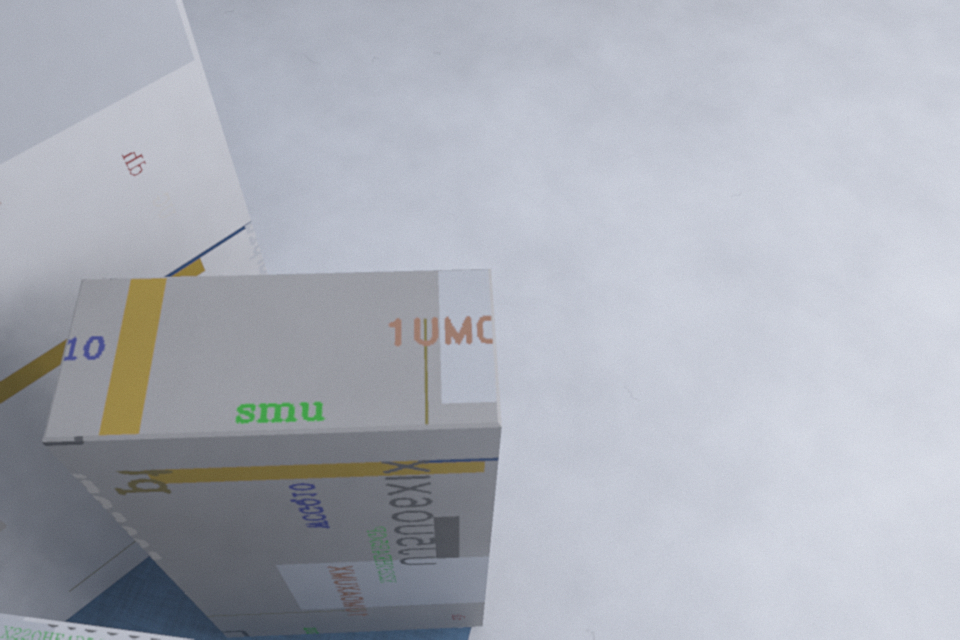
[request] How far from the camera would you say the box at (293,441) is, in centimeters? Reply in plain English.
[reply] 18.8 cm.
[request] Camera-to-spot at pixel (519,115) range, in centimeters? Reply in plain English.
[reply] Estimated at 48.4 cm.
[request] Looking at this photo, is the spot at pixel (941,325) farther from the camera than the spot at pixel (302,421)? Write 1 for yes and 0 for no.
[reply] 1
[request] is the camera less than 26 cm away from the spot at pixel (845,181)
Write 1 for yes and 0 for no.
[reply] 0
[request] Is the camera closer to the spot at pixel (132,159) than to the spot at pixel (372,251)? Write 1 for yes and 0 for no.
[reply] 1
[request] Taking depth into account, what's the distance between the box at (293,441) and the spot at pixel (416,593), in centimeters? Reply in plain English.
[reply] Roughly 12.4 cm in a straight line.
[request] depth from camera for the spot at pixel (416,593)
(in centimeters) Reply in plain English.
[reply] The spot at pixel (416,593) sits about 29.2 cm away.
